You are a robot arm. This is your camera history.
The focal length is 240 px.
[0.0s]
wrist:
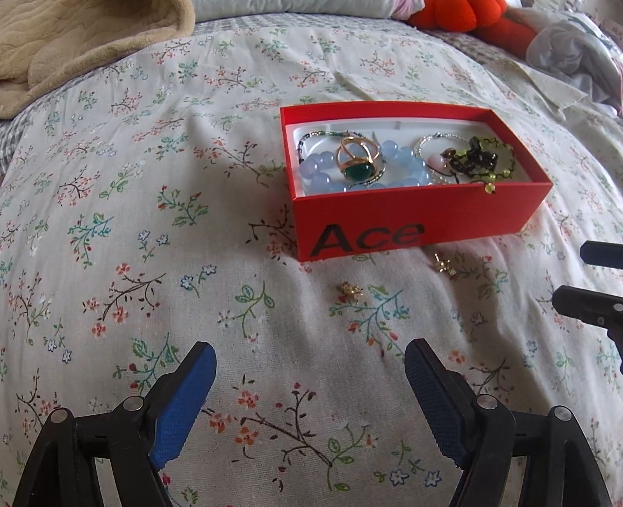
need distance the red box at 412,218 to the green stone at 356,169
My estimate is 4.3 cm.
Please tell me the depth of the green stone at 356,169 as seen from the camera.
It's about 16.2 cm away.
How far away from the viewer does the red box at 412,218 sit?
It's roughly 15.8 cm from the lens.
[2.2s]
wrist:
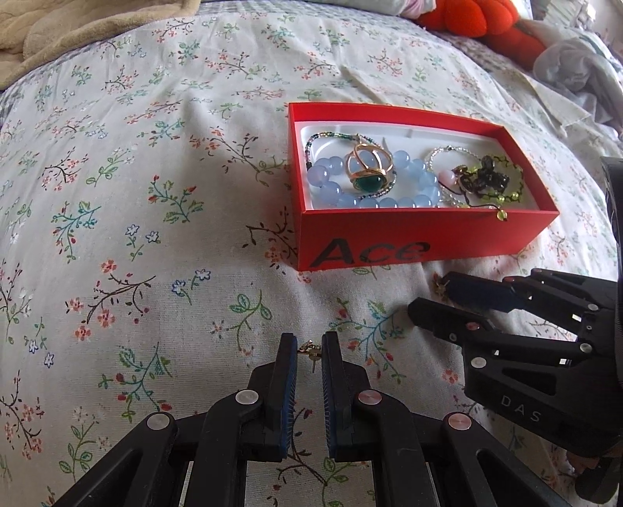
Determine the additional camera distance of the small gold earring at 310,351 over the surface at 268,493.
4.2 cm farther.
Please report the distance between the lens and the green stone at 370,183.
Around 15.4 cm.
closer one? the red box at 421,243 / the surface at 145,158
The red box at 421,243 is closer to the camera.
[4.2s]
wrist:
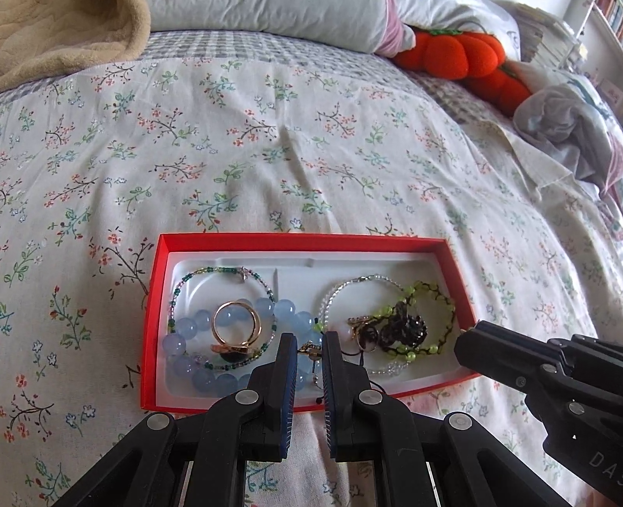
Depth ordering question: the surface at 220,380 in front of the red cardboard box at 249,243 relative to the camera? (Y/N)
Y
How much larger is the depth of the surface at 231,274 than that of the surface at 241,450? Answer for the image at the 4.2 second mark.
Looks like 9.8 cm.
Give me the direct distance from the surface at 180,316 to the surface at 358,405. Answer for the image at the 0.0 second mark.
I get 10.8 cm.
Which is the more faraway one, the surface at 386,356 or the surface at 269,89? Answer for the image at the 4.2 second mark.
The surface at 269,89 is the more distant one.
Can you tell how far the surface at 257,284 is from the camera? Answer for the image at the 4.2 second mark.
Roughly 16.2 cm from the viewpoint.
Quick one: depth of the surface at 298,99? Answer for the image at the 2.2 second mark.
Close to 26.2 cm.
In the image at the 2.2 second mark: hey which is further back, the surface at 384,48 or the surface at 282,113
The surface at 384,48 is further away.
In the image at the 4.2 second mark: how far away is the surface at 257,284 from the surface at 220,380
5.9 cm or so.
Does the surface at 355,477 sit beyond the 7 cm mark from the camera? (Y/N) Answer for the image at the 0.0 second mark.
Y
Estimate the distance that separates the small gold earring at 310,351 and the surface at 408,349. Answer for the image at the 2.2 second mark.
~5.6 cm
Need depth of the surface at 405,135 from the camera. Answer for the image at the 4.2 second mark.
About 37.5 cm from the camera.
